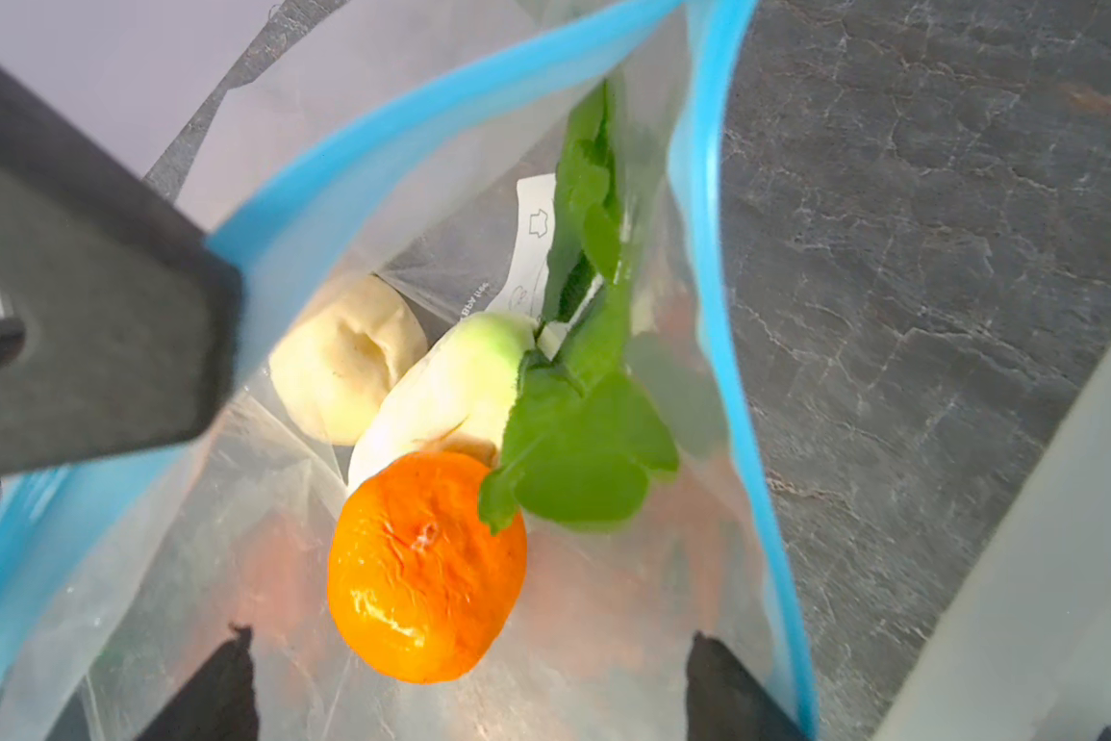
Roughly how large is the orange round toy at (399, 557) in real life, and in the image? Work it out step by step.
Physical size ≈ 5.6 cm
Opposite edges: (334, 538), (519, 592)
Apparent size = √((519 − 334)² + (592 − 538)²) = 193 px
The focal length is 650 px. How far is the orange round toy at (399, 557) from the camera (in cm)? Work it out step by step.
Distance from the camera = focal length × physical size / apparent size = 650 × 5.6 / 193 = 18.9 cm
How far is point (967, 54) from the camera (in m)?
0.25
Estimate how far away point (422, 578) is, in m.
0.18
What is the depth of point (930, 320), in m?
0.23
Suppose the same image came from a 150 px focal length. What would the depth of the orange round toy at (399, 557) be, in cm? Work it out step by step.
Distance from the camera = focal length × physical size / apparent size = 150 × 5.6 / 193 = 4.4 cm
